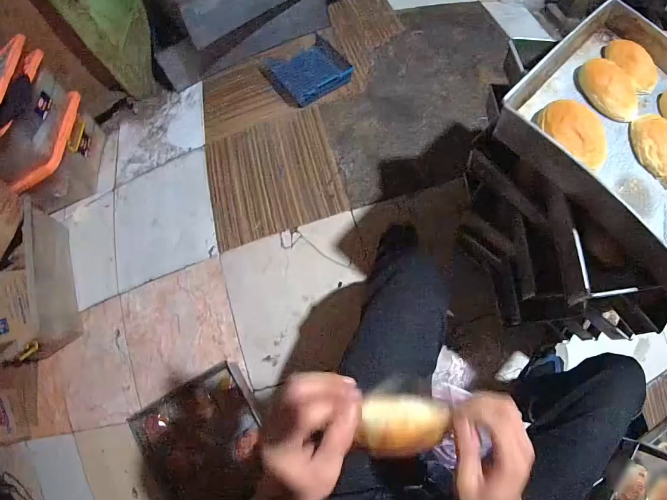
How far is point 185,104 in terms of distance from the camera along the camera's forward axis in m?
1.210

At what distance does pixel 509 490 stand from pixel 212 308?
0.888 meters

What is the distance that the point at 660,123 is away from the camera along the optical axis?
1.095ft

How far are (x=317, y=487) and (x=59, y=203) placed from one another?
144.8 centimetres

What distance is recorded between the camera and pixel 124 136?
1219 millimetres

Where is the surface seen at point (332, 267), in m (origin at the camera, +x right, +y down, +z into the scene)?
(-0.003, 0.046, 0.951)

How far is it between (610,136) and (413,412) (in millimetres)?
440

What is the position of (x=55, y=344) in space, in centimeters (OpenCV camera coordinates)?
(-99.6, 30.2, 97.7)

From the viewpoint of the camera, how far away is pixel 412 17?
3.976ft

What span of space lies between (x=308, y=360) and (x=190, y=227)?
1.740ft

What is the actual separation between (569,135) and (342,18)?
119.1cm

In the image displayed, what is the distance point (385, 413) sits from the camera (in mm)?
235

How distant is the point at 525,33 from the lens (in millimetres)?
1112

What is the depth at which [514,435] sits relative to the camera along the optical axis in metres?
0.211

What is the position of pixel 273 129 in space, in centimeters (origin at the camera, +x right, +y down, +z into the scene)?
(-19.8, -38.1, 111.1)

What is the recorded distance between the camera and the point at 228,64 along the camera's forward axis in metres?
1.191

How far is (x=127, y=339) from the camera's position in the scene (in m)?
0.982

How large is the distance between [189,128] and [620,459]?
61.18 inches
